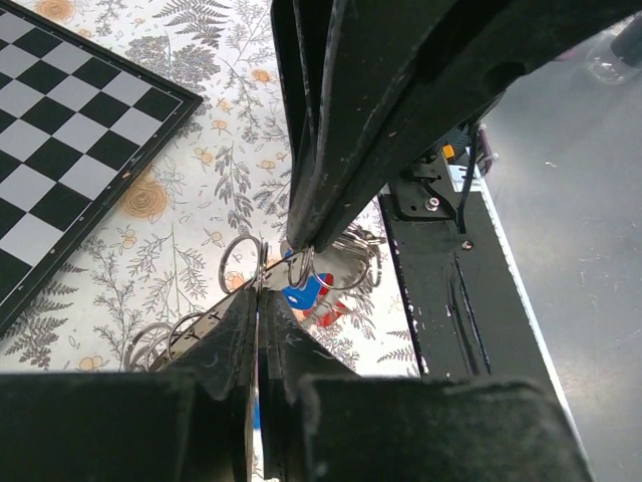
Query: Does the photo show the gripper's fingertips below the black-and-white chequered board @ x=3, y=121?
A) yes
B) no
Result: A
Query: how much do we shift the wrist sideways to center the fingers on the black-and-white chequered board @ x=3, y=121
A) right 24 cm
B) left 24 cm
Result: B
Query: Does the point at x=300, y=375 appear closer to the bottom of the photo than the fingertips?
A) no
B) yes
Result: B
